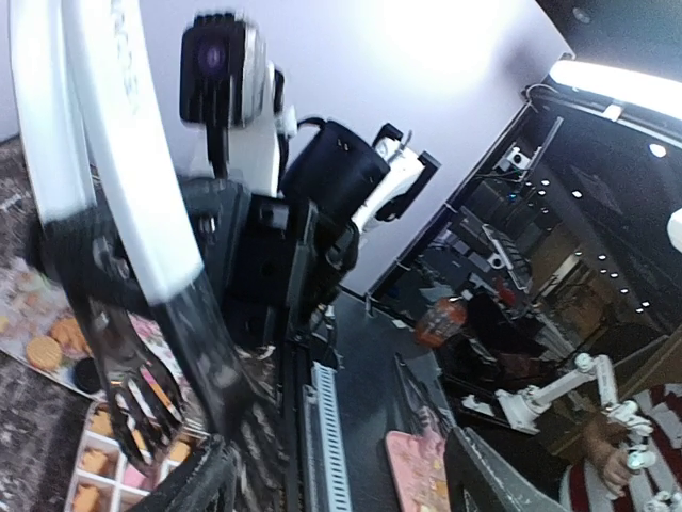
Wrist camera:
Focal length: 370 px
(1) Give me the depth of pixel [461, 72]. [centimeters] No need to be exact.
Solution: approximately 73 centimetres
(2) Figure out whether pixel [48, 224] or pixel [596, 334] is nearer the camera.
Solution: pixel [48, 224]
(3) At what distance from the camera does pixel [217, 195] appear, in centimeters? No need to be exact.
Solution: approximately 13 centimetres
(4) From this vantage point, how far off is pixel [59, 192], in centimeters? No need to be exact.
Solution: approximately 8 centimetres
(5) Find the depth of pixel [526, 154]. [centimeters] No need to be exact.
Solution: approximately 81 centimetres
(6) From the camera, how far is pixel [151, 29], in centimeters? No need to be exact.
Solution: approximately 63 centimetres
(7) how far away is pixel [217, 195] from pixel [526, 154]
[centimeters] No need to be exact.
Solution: approximately 90 centimetres
